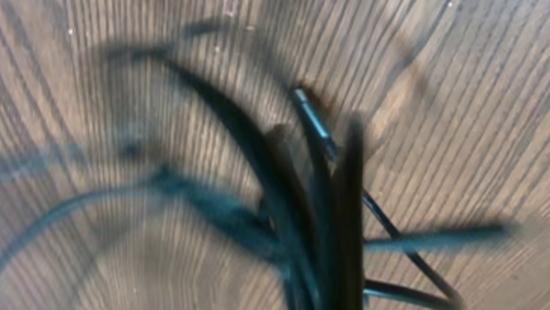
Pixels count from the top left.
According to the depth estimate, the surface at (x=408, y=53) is 0.23 m from the camera.
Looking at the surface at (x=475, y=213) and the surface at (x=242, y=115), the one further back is the surface at (x=475, y=213).
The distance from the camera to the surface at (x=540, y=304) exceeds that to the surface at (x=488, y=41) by 0.20 m.
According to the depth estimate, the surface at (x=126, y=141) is 0.29 m from the camera.
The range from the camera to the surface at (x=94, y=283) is 0.42 m.
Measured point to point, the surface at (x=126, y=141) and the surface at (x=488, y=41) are 0.20 m apart.
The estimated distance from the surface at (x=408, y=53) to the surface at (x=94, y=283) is 0.33 m.
